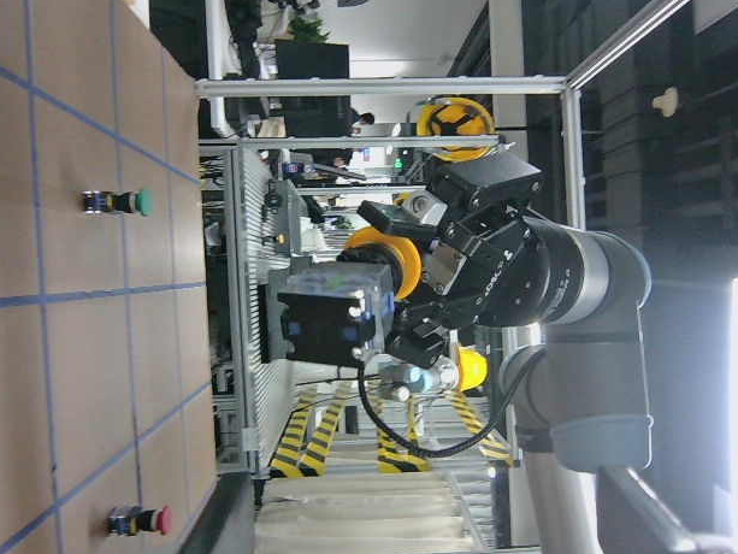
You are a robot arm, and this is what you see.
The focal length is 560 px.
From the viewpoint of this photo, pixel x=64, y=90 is 70 cm away.
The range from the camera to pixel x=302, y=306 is 30 cm.
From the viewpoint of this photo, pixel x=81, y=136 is 74 cm away.
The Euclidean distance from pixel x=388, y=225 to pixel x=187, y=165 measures 96 cm.
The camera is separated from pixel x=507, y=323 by 41 cm.
